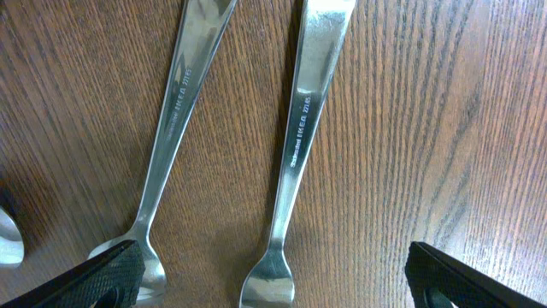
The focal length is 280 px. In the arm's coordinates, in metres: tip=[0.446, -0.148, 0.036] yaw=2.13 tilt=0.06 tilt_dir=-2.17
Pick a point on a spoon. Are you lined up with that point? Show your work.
Spoon: pixel (268, 285)
Spot straight below the gripper: (273, 198)
Error right in the image ≈ -0.003 m
Error up in the image ≈ -0.055 m
Image right, in the arm's axes = (cos(yaw), sin(yaw)) = (cos(2.13), sin(2.13)) = (-0.531, 0.848)
Image up, in the arm's axes = (-sin(yaw), cos(yaw)) = (-0.848, -0.531)
Move = error right · image right + error up · image up = -0.003 · (-0.531, 0.848) + (-0.055) · (-0.848, -0.531) = (0.048, 0.027) m
Goal = tip + move = (0.446, -0.148) + (0.048, 0.027) = (0.494, -0.121) m
Distance to move = √(0.048² + 0.027²) = 0.055 m
Lined up (within 0.02 m)? 0.055 ≥ 0.02, so no
